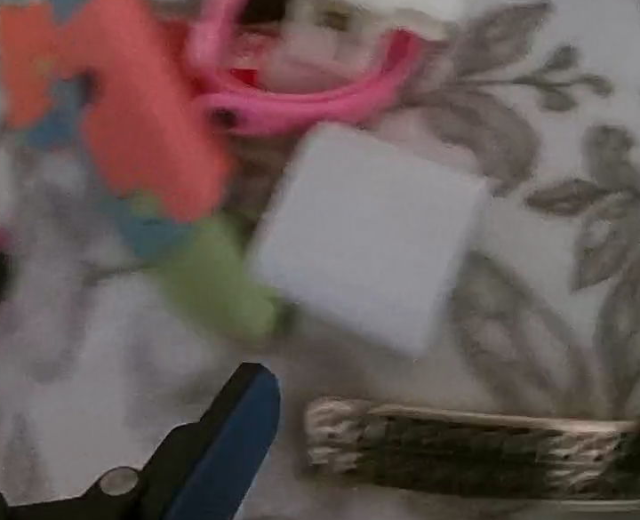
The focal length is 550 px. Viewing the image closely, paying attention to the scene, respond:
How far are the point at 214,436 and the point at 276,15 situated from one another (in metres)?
0.105

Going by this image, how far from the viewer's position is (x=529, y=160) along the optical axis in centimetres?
13.2

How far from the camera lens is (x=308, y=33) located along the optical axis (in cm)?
12.3

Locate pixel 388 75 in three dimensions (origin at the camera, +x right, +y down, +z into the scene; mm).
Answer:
(16, -45, 129)

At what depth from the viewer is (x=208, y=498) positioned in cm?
8.7

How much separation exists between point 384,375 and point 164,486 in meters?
0.066

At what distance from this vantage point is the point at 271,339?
0.461 ft

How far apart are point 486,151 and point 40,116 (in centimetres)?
13.7

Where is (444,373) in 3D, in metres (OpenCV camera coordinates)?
(0.029, 0.028, 0.128)

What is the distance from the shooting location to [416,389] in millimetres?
129

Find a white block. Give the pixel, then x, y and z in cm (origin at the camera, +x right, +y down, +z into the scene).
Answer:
[367,244], at (1.0, -0.3, 11.2)

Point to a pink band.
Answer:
(296, 98)

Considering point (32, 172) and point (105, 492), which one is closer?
point (105, 492)

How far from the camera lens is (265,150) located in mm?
151

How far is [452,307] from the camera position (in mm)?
130

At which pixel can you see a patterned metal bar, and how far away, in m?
[478, 444], 0.115 m

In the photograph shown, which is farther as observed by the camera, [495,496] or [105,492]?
[495,496]

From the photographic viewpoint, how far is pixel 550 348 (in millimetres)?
122

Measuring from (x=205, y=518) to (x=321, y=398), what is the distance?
0.050 metres

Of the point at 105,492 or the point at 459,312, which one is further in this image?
the point at 459,312
